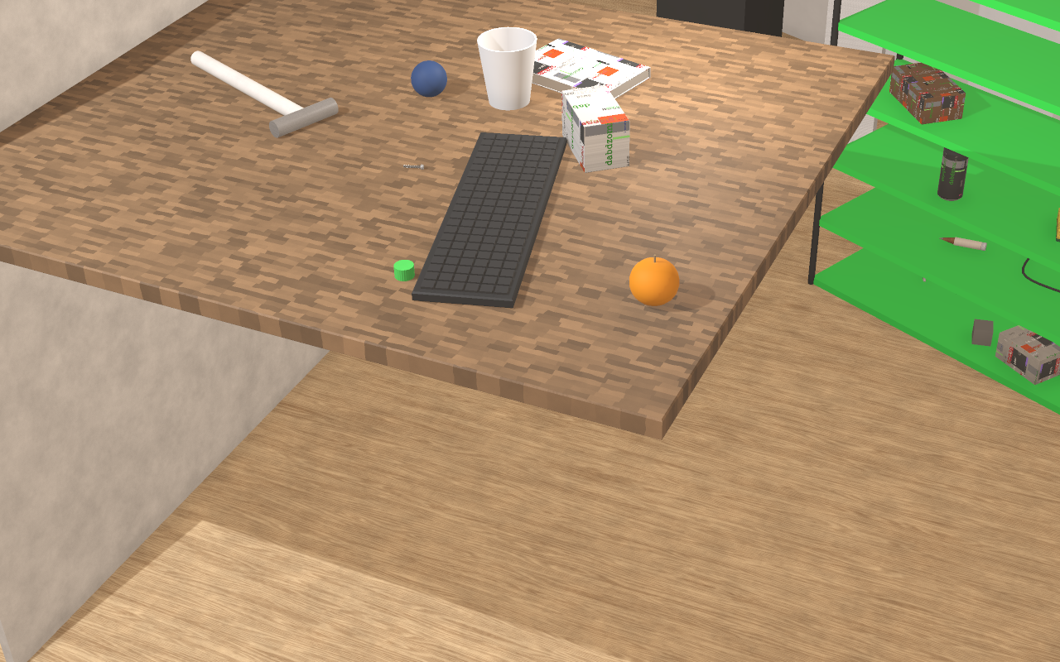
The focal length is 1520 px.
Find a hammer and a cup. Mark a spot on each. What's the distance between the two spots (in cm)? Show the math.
Hammer: pixel (268, 98), depth ≈ 235.4 cm
Cup: pixel (508, 65), depth ≈ 229.0 cm
Difference across the image ≈ 37.4 cm
Depth difference = 235.4 − 229.0 = 6.4 cm
Distance = √(difference across the image² + depth difference²) = √(37.4² + 6.4²) = 37.9 cm
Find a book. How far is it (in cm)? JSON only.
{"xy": [585, 69], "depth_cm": 241.3}
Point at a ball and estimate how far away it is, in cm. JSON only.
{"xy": [429, 79], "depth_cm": 235.0}
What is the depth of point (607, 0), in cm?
502.1
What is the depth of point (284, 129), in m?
2.281
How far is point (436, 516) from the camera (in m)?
2.974
